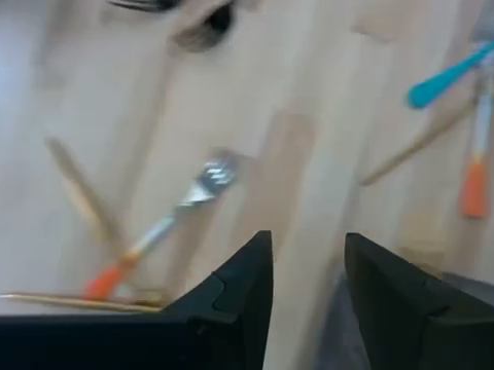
Query: how far do I still have to push forward to be even with the teal-handled utensil at 428,93
Result: 0.216 metres.
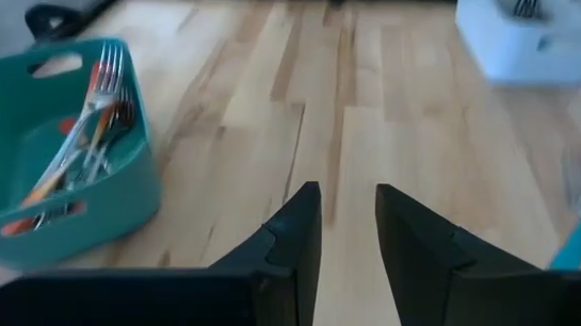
Query: how far do I still have to push forward to be even with the fork handle at 566,261
Result: 0.113 metres.
